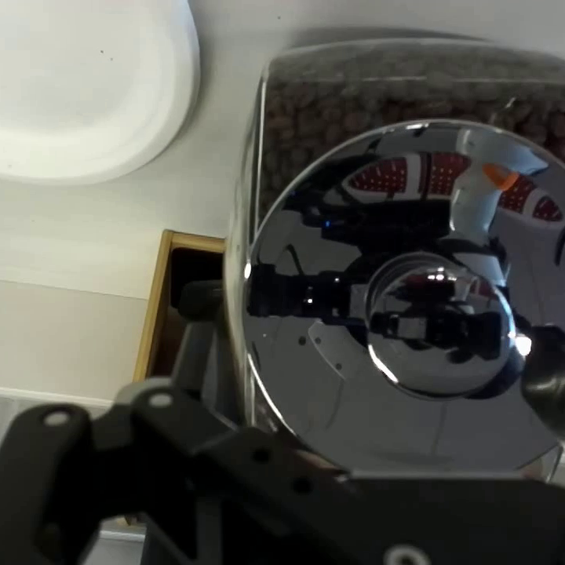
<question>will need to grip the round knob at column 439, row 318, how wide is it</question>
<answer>Just about 4.7 centimeters.</answer>
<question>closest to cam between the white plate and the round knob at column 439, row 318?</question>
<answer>I'd say the round knob.</answer>
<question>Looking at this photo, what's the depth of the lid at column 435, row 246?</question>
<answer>It's roughly 19.3 centimeters from the lens.</answer>
